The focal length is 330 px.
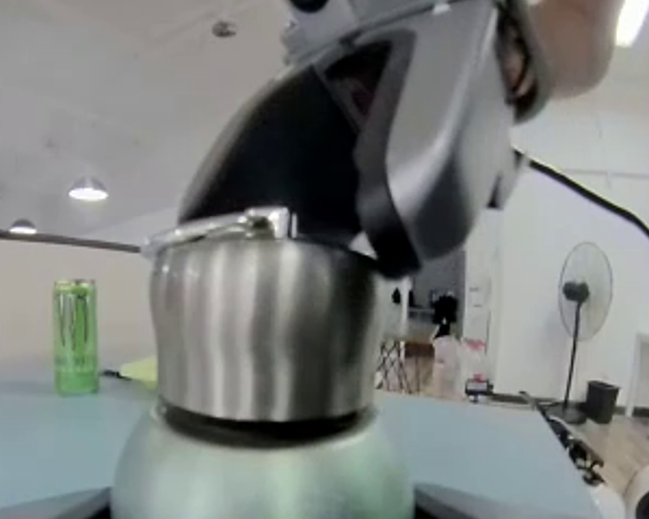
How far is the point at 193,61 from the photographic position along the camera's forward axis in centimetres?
336.5

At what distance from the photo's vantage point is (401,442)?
27.2 centimetres

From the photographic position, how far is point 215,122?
13.964ft

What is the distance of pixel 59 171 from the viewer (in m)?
4.31

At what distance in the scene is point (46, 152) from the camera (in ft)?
13.14

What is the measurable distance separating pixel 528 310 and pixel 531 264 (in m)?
0.39

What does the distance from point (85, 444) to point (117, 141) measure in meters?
5.34

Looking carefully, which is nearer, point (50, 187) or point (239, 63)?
point (239, 63)

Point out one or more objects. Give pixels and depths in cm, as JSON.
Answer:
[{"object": "brushed steel lid", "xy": [260, 325], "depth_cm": 6.0}, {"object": "green can", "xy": [76, 340], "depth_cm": 31.2}]

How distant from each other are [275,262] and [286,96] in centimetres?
9.7

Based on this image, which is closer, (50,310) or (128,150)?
(50,310)

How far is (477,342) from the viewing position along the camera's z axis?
3075mm

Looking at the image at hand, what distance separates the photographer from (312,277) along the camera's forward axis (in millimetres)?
63

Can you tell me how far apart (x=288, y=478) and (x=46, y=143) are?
581.0cm

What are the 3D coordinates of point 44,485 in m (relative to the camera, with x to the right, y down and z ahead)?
(-0.175, 0.139, 0.123)

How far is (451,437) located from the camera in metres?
0.29

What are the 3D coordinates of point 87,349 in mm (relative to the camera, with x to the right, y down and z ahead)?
(-291, 102, 322)

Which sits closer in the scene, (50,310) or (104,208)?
(50,310)
